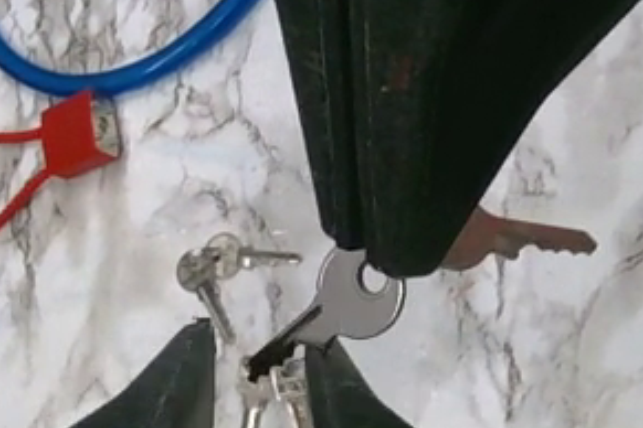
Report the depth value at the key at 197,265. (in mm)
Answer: Roughly 386 millimetres.
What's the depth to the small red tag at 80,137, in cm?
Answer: Roughly 39.3 centimetres.
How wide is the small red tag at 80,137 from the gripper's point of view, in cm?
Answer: About 3.6 centimetres across.
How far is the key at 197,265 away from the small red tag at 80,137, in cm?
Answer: roughly 7.9 centimetres
